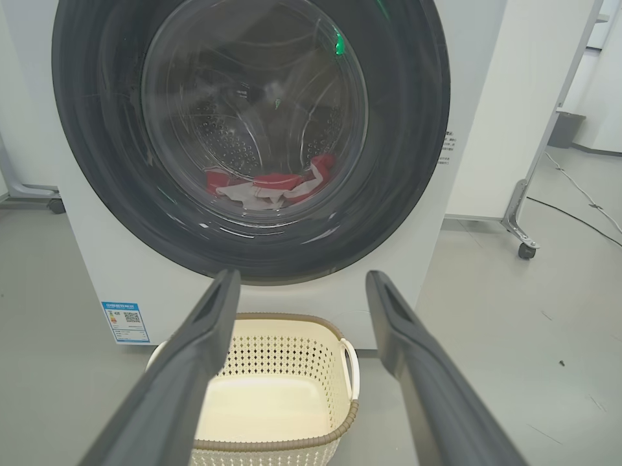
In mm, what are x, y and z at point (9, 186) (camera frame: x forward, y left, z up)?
(1034, 1025, 162)

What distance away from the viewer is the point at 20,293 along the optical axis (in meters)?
0.74

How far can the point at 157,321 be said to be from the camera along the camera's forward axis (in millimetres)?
580

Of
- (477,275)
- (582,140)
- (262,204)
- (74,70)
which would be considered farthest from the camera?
(582,140)

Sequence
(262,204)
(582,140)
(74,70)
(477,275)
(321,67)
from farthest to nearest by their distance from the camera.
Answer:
(582,140) > (477,275) > (262,204) > (321,67) > (74,70)

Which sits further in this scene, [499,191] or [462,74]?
[499,191]

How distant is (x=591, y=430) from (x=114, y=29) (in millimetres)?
948

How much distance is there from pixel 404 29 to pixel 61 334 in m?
0.82

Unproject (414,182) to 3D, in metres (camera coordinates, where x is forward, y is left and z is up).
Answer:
(0.428, -0.139, 0.067)

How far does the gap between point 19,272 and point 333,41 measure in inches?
38.11

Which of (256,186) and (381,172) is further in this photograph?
(256,186)

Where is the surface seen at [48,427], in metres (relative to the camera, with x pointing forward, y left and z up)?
(0.477, 0.430, -0.318)

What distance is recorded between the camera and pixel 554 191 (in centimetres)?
165.7

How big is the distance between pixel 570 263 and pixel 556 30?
71.6 centimetres

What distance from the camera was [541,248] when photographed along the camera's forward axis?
111.2cm

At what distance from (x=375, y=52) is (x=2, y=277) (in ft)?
3.35

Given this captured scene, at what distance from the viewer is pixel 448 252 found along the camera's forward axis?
1047 millimetres

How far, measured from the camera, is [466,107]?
41.9 cm

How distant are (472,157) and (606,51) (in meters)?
2.43

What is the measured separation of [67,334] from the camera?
25.40 inches

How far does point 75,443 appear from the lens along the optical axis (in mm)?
460

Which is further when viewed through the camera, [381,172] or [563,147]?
[563,147]

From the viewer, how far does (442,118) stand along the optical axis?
1.276 ft
